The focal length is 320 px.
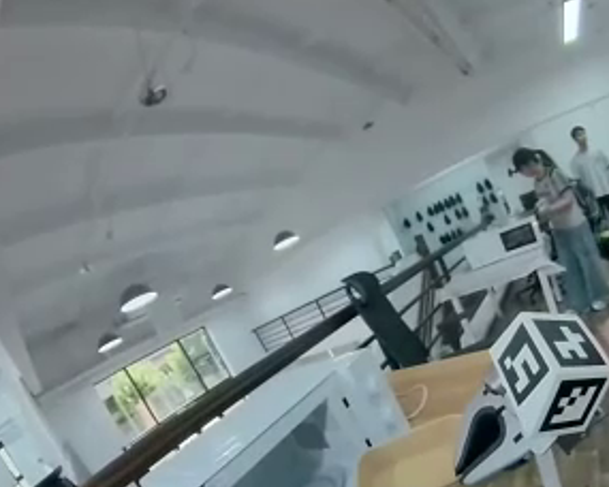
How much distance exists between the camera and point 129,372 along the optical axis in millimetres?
5484

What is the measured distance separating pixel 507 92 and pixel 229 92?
418.6 cm

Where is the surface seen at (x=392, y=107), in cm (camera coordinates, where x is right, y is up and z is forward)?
(144.5, 246.9, 568.1)

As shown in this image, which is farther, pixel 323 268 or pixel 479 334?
pixel 323 268

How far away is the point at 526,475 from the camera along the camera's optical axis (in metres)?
0.990

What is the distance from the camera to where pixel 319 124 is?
207.63 inches

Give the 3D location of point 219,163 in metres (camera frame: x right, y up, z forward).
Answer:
(-1.251, 1.183, 4.970)

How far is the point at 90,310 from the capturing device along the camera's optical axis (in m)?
5.420

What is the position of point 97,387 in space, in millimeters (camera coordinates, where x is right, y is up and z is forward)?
(-3940, -2355, 5317)

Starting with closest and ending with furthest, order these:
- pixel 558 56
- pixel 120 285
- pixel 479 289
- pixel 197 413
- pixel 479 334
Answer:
1. pixel 197 413
2. pixel 479 289
3. pixel 479 334
4. pixel 558 56
5. pixel 120 285

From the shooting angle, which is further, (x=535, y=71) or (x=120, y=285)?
(x=120, y=285)

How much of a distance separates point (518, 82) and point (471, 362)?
558.7 cm

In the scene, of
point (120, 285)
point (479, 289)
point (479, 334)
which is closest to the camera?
point (479, 289)

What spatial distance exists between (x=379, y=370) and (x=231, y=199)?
17.914 ft

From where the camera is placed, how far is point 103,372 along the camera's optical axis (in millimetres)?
5464

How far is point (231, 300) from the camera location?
20.091ft

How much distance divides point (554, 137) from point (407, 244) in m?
3.207

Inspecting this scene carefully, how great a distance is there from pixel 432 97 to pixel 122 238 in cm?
543.5

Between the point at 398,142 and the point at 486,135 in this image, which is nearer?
the point at 486,135

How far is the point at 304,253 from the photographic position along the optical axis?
637.6 cm

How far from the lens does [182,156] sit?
4497mm

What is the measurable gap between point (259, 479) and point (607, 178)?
560.9 cm

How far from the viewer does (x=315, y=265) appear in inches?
244.88
